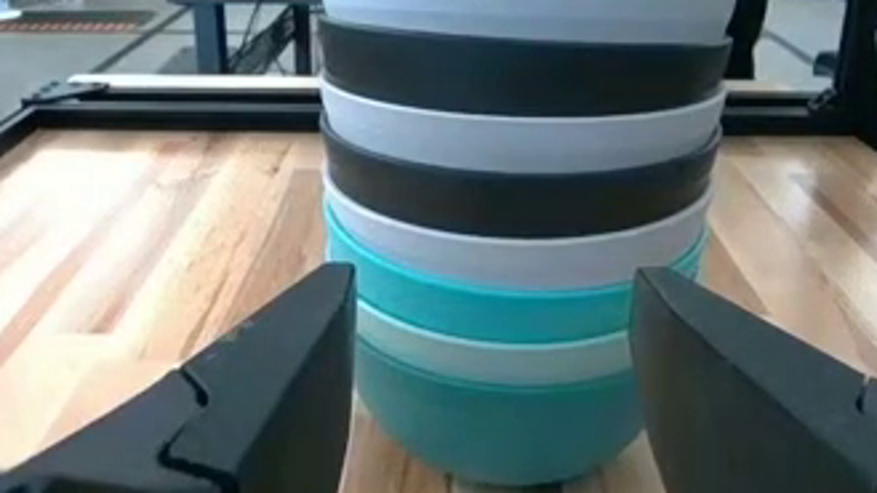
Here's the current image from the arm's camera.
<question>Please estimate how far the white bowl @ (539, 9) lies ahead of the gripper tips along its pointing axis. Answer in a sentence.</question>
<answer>In the pointing direction, the distance still to close between the jaws and the white bowl @ (539, 9) is 14.2 centimeters.</answer>
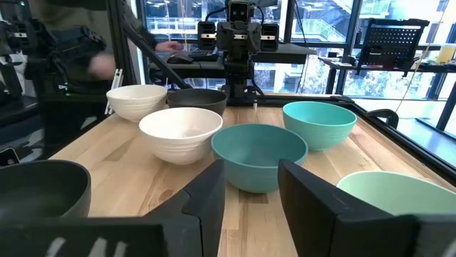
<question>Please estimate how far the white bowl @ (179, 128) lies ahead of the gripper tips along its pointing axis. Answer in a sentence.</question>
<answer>In the pointing direction, the distance still to close between the jaws and the white bowl @ (179, 128) is 36.8 centimeters.</answer>
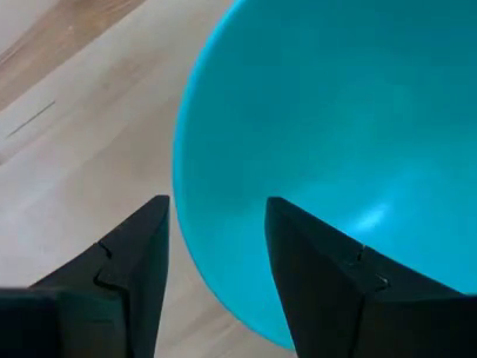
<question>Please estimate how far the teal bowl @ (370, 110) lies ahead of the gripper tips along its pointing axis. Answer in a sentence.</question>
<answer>In the pointing direction, the distance still to close between the jaws and the teal bowl @ (370, 110) is 8.1 centimeters.</answer>
